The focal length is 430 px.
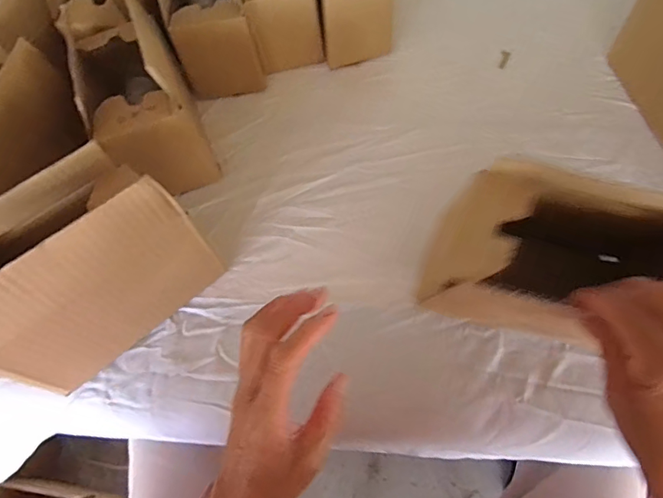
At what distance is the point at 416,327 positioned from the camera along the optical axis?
1.383 ft

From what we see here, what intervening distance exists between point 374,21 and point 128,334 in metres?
0.483

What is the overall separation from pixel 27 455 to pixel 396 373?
782mm

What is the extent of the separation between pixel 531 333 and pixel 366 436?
7.10 inches

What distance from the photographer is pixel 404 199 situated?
19.32 inches

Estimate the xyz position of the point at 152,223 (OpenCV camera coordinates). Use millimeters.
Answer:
(-140, -22, 350)

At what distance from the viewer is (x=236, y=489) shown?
0.279 meters

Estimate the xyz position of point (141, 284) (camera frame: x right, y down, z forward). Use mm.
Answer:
(-160, 27, 384)

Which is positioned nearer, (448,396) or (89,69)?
(448,396)

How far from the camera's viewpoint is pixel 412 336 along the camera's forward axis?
0.419 metres

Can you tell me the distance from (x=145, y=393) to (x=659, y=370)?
40.4 cm

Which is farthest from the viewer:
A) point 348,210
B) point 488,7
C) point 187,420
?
point 488,7

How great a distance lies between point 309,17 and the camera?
57.9cm

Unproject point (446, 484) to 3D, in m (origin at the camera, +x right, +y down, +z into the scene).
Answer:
(0.239, 0.476, 0.932)

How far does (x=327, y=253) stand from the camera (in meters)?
0.474

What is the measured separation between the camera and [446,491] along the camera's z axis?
36.36 inches

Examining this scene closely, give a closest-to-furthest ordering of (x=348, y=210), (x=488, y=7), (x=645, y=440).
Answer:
(x=645, y=440) < (x=348, y=210) < (x=488, y=7)

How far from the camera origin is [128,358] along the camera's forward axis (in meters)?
0.442

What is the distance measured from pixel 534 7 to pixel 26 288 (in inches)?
29.64

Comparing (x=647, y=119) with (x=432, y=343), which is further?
(x=647, y=119)

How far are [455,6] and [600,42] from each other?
22.5cm

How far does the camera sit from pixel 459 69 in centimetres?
59.5

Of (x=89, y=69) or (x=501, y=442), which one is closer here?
(x=501, y=442)
